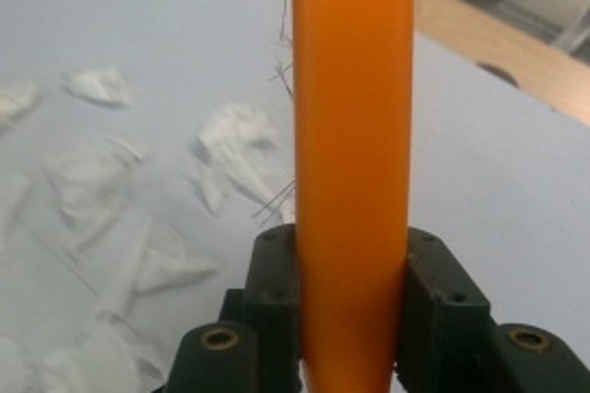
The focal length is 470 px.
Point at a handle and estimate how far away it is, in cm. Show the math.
Pixel: (352, 142)
Opposite edges: (296, 238), (406, 238)
Span in the image = 406 - 296 = 110 px
Real span ≈ 2.1 cm
Distance from the camera = focal length · real span / span in the image = 470 · 2.1 / 110 = 9.0 cm
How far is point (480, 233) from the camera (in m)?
0.271
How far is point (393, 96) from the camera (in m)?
0.082
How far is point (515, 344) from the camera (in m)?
0.070
